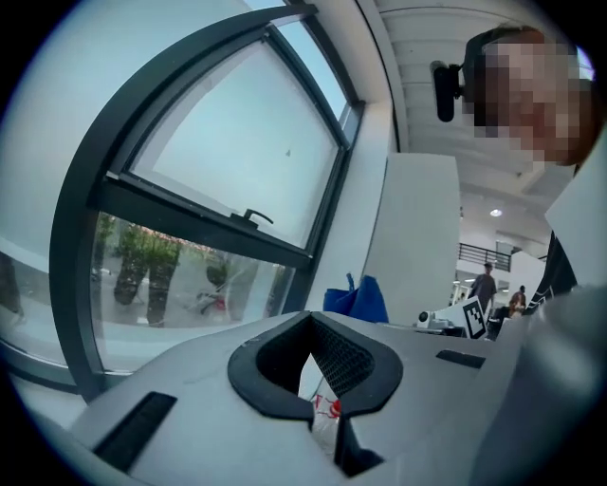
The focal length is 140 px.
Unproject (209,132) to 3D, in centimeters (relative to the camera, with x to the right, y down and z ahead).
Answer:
(-31.0, -34.6, 33.7)

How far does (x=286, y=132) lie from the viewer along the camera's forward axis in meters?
0.56

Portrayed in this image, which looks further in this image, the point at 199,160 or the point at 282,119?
the point at 282,119

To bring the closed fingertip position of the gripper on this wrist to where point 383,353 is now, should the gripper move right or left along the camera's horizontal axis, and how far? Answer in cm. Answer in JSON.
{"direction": "right", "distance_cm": 2.7}

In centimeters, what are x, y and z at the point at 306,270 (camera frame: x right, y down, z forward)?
(-0.1, 16.6, 81.1)

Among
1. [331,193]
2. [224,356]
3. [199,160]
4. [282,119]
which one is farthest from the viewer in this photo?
[331,193]

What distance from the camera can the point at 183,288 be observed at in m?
0.43

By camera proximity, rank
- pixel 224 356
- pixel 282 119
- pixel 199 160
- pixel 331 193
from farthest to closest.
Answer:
1. pixel 331 193
2. pixel 282 119
3. pixel 199 160
4. pixel 224 356

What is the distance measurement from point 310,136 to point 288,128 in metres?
0.16

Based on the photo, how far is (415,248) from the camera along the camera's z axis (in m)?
0.59

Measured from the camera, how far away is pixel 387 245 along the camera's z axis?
0.66m

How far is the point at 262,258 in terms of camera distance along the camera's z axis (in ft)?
1.93

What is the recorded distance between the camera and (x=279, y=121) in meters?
0.51

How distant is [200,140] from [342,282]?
83.4 cm

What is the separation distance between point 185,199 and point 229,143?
244 millimetres

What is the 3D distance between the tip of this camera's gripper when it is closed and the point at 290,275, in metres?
0.75

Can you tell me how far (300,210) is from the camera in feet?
2.41

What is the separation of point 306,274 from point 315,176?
565 mm

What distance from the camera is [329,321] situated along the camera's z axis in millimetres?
89

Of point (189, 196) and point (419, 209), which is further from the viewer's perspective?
point (419, 209)

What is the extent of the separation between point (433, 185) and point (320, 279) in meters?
0.82

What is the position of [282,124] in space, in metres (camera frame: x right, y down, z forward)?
(-0.110, -0.519, 0.531)

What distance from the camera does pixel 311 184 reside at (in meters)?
0.76

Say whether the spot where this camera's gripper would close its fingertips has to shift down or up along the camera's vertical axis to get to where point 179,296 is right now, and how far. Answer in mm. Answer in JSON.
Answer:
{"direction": "down", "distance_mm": 158}

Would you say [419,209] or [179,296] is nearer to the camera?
[179,296]

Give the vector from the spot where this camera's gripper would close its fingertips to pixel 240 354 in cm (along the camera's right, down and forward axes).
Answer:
(-3.8, -0.2, -5.9)

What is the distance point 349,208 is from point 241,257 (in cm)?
63.2
